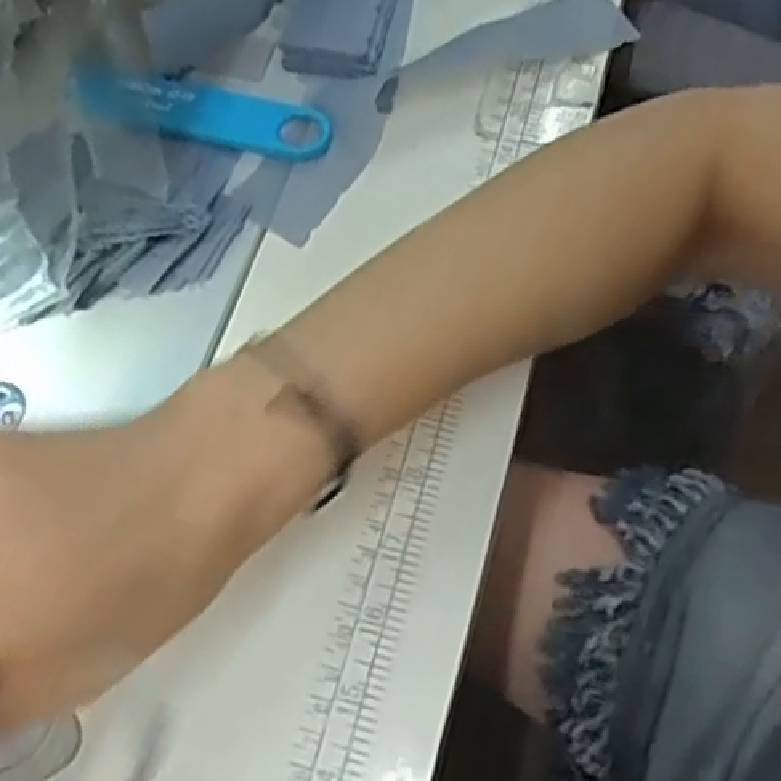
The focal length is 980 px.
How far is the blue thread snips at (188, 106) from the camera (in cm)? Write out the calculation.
Endpoints: (74, 84), (330, 141)
True span: about 11.8 cm
Span in the image = sqrt((330 - 74)^2 + (141 - 84)^2) = 262 px
Distance from the camera = focal length * true span / span in the image = 980 * 11.8 / 262 = 44.1 cm
